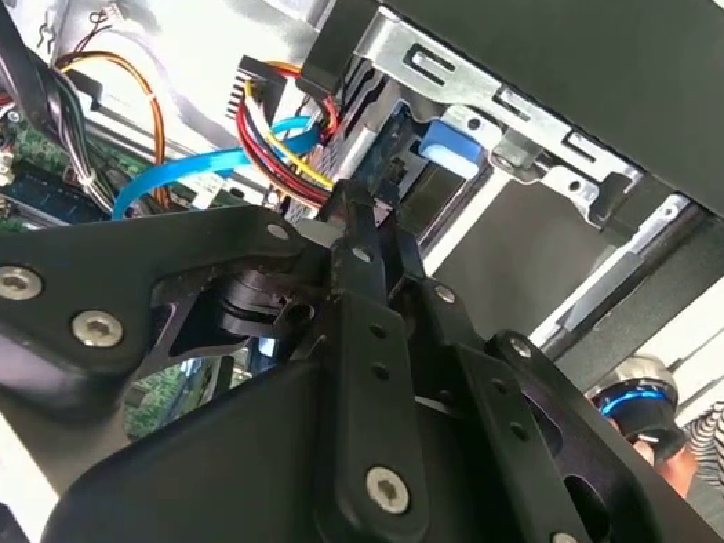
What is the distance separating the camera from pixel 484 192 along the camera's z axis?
162mm

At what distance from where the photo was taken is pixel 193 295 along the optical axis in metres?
0.098

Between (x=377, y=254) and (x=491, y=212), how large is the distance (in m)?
0.173

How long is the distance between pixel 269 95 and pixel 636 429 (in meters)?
0.351

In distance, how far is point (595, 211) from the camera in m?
0.159

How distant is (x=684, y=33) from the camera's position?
122 mm

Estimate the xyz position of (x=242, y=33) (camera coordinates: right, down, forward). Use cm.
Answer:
(-6.2, -12.4, 27.8)

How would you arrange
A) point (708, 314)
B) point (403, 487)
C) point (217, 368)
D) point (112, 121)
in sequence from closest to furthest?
point (403, 487), point (112, 121), point (217, 368), point (708, 314)

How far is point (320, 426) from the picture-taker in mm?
74

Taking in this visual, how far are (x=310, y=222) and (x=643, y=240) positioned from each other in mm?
97

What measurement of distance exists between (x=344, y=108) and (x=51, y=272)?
0.528 feet

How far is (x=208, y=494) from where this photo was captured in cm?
6.0

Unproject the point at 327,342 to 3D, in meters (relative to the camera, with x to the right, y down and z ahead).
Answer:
(-0.006, 0.011, 0.089)

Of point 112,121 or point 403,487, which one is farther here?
point 112,121

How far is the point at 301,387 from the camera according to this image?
0.081 meters

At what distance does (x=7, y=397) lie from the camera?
0.063 metres

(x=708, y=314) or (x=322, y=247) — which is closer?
(x=322, y=247)

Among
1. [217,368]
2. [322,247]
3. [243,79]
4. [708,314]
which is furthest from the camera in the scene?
[708,314]

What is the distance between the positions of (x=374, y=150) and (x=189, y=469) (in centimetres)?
11.8

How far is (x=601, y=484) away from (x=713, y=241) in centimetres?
8.7

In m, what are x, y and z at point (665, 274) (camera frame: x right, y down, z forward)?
(0.085, 0.001, 0.157)

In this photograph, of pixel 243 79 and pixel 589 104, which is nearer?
pixel 589 104

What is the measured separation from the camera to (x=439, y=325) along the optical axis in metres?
0.114
